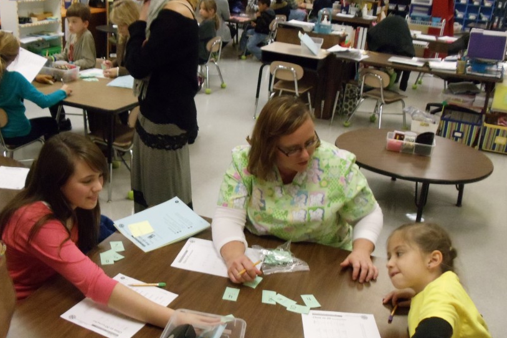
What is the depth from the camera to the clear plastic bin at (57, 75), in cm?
429.7
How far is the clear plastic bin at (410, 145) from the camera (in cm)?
369.9
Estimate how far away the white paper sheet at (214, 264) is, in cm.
175.8
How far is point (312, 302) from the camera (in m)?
1.562
